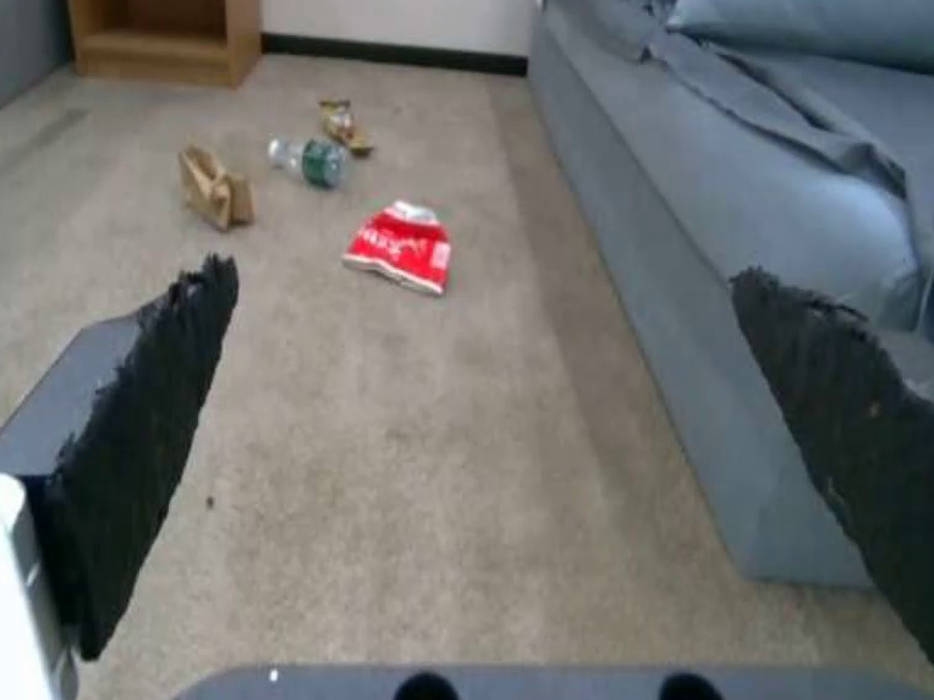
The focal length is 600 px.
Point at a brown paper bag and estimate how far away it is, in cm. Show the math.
Position in the image: (219, 192)
Opposite edges: (178, 161), (252, 219)
Span in pixels = √((252 − 178)² + (219 − 161)²) = 94 px
Real span ≈ 16.3 cm
Depth = focal length × real span ÷ span in pixels = 600 × 16.3 ÷ 94 = 104.0 cm
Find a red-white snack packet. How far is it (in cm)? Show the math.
Position in the image: (402, 244)
Opposite edges: (360, 227), (449, 259)
Span in pixels = √((449 − 360)² + (259 − 227)²) = 95 px
Real span ≈ 15.2 cm
Depth = focal length × real span ÷ span in pixels = 600 × 15.2 ÷ 95 = 96.0 cm
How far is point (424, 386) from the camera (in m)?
0.751
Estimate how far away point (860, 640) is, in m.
0.539
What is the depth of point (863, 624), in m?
0.552
